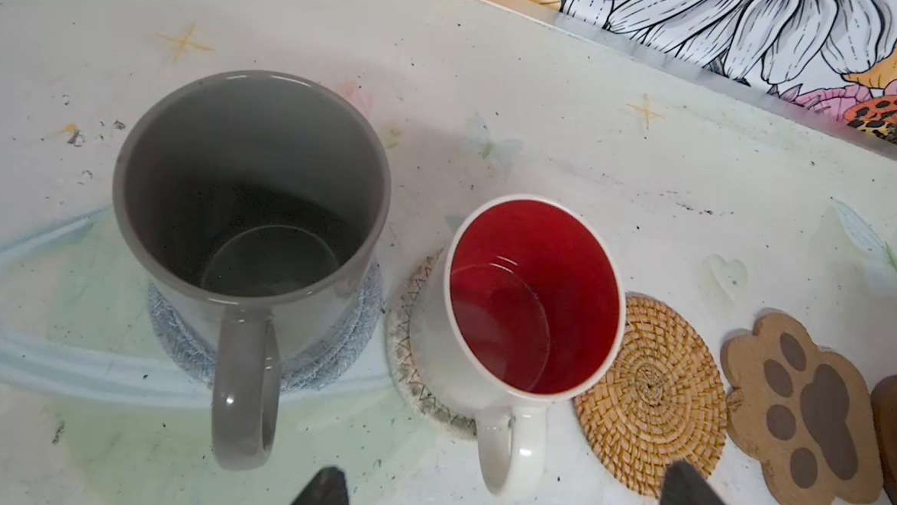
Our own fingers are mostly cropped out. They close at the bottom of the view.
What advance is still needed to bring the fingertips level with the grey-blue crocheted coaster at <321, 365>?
13.3 cm
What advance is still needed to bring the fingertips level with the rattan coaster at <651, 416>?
15.7 cm
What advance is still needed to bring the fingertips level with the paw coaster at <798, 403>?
18.6 cm
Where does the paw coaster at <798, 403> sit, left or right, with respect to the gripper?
right
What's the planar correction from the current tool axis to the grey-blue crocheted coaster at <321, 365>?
left 9.0 cm and down 9.2 cm
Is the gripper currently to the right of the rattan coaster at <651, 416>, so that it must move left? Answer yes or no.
no
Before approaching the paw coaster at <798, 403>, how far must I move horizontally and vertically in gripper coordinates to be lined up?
right 19.6 cm and down 17.6 cm
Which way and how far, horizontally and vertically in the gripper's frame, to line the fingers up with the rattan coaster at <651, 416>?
right 8.7 cm and down 15.4 cm
